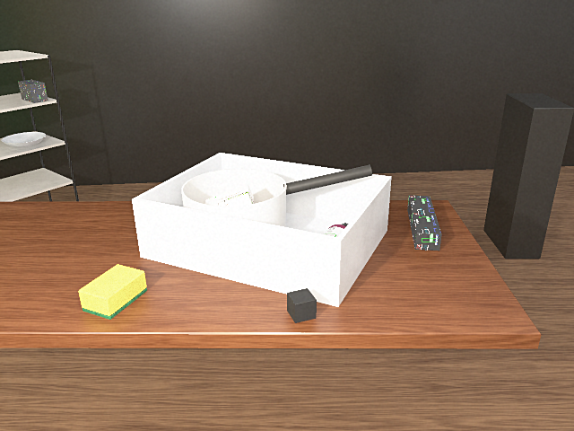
Q: Let me know whether the box near (423, 223) is farther from the camera than 2 m.
1) Yes
2) No
A: 2)
Q: Work out whether the sponge near (113, 291) or the point at (312, 171) is the more distant one.
1) the point at (312, 171)
2) the sponge near (113, 291)
A: 1)
Q: depth check: the point at (310, 352) vs the block near (301, 305), which is farther
1) the block near (301, 305)
2) the point at (310, 352)
A: 2)
Q: Depth to the point at (534, 233), please.
1) 1.253 m
2) 4.570 m
3) 0.656 m
4) 2.393 m
A: 4)
Q: what's the gap in depth from the point at (421, 213) to the point at (351, 358)
1) 0.772 m
2) 0.418 m
A: 1)
